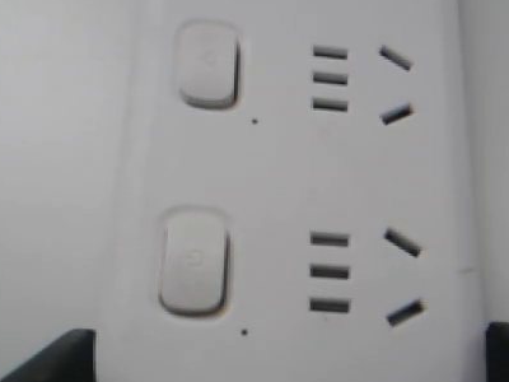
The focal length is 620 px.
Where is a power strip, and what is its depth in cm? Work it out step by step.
Pixel: (293, 312)
Opposite edges: (117, 207), (471, 207)
Size in pixels = 471 - 117 = 354 px
True size ≈ 7.0 cm
Distance = focal length · true size / size in pixels = 620 · 7.0 / 354 = 12.3 cm
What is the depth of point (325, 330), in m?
0.113
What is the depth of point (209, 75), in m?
0.126
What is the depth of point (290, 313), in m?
0.113
